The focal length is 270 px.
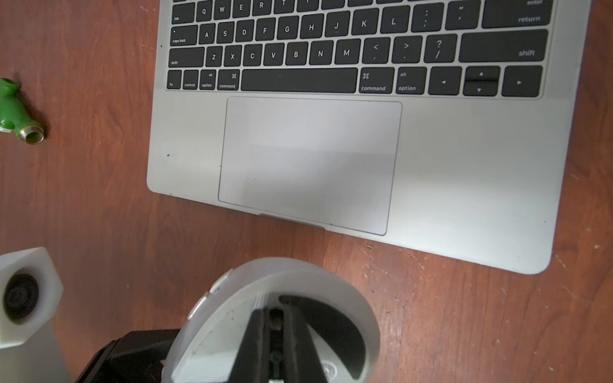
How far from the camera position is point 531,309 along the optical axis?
18.5 cm

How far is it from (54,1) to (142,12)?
151mm

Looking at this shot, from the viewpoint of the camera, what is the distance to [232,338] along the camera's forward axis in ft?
0.316

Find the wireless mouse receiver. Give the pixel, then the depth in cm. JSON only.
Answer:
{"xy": [275, 317], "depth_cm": 9.2}

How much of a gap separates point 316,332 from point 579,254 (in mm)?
171

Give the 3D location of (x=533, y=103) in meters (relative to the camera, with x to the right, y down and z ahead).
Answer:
(0.130, -0.049, 0.170)

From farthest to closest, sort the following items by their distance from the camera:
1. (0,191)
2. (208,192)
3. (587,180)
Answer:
(0,191), (208,192), (587,180)

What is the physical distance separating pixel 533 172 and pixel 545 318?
81 mm

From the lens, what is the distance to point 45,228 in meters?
0.308

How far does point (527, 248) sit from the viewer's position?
0.177 metres

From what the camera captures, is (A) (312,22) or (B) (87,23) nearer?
(A) (312,22)

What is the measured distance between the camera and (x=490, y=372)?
0.194 m

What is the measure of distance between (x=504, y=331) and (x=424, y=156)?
0.368 feet

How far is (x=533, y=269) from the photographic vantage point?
0.178 m

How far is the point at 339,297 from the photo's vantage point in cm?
9.8

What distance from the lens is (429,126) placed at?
0.184 m

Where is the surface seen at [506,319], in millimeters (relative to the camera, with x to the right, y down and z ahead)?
(122, 73, 189)

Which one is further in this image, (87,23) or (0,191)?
(0,191)
